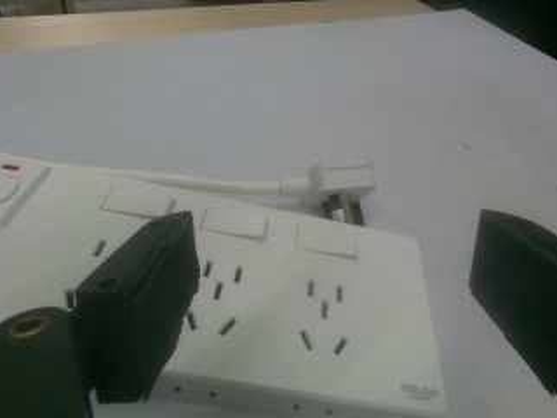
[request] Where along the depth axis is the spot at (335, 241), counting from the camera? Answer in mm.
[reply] 181 millimetres or so.
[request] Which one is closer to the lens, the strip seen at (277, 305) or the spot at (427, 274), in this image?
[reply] Pretty sure it's the strip seen at (277, 305).
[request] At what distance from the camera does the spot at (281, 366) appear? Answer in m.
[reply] Close to 0.138 metres.
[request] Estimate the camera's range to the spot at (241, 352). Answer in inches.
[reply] I'd say 5.5 inches.
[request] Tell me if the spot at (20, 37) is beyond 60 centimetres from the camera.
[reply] No
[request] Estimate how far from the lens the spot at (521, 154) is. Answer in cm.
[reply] The spot at (521, 154) sits about 31.3 centimetres away.
